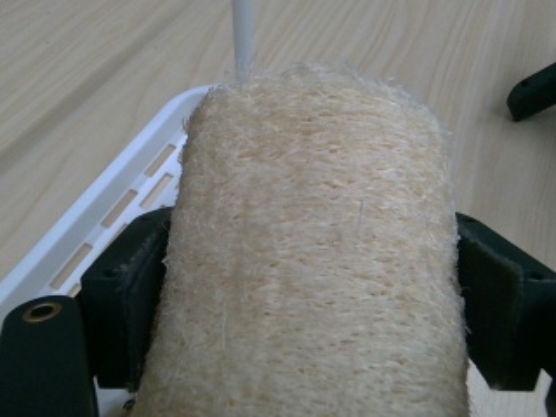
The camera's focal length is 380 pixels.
Can you tell me which is farther away, the spot at pixel (x=141, y=207) or the spot at pixel (x=152, y=245)? -> The spot at pixel (x=141, y=207) is the farther one.
How far off is the spot at pixel (x=553, y=141) from the spot at pixel (x=26, y=157)? -> Approximately 28.1 cm.
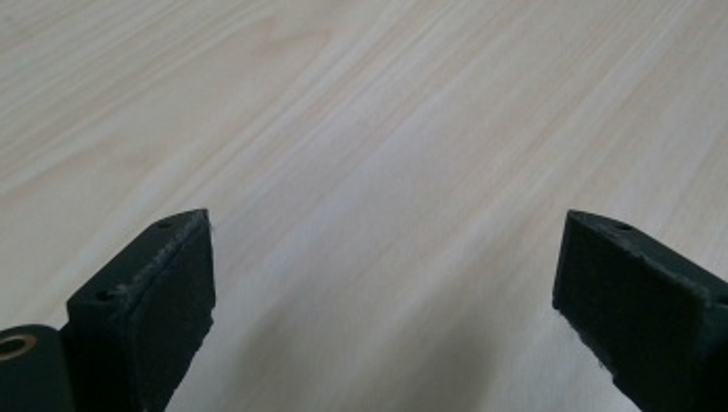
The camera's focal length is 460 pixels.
How far off is the spot at pixel (x=346, y=354) from the spot at pixel (x=413, y=178)? -> Approximately 5.7 cm.
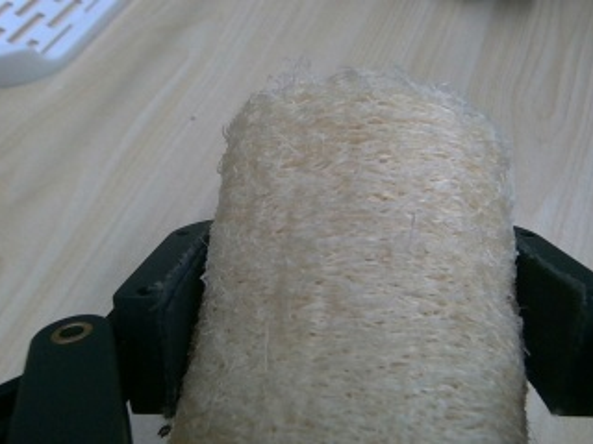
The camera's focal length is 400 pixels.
How far off is the spot at pixel (x=456, y=272) from the spot at pixel (x=404, y=187)? -> Approximately 1.6 cm.
